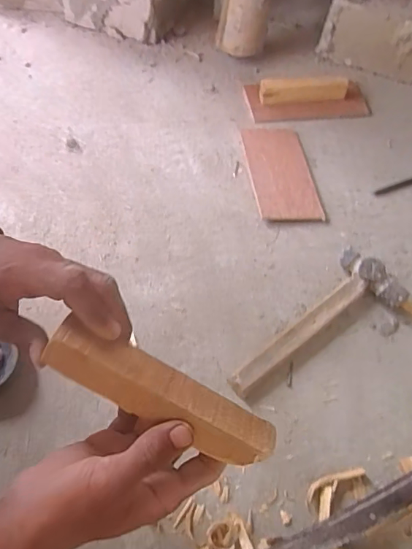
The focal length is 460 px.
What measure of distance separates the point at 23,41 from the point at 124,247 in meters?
0.547

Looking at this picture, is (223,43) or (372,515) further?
(223,43)

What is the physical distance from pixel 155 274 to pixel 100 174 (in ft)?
0.657

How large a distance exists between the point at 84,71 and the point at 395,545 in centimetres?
84.9

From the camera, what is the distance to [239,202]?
69.0 centimetres

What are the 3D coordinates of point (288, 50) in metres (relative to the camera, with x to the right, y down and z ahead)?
(0.154, -0.435, 0.931)

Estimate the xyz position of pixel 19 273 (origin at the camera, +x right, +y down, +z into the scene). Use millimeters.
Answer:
(-120, -1, 278)

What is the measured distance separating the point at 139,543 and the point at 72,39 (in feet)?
2.913

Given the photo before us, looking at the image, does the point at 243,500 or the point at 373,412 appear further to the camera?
the point at 373,412

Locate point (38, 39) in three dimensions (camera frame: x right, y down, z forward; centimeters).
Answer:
(-33.5, -46.2, 88.6)

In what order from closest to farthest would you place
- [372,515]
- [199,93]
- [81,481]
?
[81,481] → [372,515] → [199,93]

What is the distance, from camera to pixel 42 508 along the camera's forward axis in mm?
249

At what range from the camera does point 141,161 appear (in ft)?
2.348

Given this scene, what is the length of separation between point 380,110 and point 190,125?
0.339 meters

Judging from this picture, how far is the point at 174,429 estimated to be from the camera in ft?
0.910

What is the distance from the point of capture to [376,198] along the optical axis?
0.718 metres

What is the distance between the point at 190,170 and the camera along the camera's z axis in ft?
2.359

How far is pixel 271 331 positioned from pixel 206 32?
2.226 ft

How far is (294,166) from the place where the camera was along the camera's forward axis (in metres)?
0.721

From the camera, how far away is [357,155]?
767 mm

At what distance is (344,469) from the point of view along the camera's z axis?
483 millimetres

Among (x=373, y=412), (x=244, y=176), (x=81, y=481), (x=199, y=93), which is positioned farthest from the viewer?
(x=199, y=93)

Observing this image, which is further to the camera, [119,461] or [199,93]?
[199,93]
